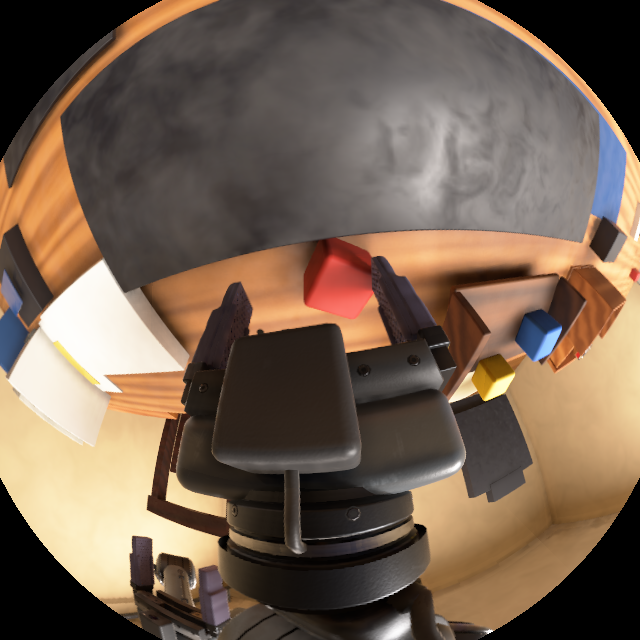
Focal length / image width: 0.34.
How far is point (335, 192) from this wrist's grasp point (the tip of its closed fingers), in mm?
68

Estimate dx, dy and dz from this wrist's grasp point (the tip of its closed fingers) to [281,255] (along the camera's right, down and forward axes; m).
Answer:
(-0.027, -0.033, 0.035)

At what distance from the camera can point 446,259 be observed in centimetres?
20.1

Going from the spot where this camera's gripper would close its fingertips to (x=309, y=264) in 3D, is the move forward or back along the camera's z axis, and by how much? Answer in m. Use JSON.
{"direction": "forward", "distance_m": 0.032}

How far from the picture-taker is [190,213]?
123 millimetres

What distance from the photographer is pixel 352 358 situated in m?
0.07

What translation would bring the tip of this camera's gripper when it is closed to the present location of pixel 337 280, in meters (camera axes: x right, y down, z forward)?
(0.022, -0.002, 0.000)

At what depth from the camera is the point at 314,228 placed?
0.468ft

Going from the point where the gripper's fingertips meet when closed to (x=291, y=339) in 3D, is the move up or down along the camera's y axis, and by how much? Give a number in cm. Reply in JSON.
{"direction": "down", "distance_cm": 3.2}

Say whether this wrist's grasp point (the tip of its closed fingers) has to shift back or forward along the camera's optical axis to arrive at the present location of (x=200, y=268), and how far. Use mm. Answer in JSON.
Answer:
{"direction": "forward", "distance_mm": 35}

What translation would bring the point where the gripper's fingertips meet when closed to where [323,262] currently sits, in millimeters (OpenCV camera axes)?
(12, -14, -8)

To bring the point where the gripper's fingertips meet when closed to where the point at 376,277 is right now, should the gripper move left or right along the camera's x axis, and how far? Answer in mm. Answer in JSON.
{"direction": "right", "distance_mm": 47}

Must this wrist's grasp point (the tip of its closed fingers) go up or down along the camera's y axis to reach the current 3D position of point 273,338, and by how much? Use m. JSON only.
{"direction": "down", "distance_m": 0.032}

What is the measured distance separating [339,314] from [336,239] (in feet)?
0.21

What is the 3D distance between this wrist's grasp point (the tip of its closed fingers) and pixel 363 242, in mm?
73

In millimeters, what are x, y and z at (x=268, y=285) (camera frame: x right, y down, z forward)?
(-52, -35, 212)

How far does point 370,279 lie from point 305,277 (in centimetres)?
6.1

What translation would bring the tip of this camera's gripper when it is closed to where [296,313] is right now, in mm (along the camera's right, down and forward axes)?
(-17, 19, 85)

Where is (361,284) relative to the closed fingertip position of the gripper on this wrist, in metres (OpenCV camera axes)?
(0.041, 0.000, 0.003)

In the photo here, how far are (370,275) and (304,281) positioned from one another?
0.06 metres
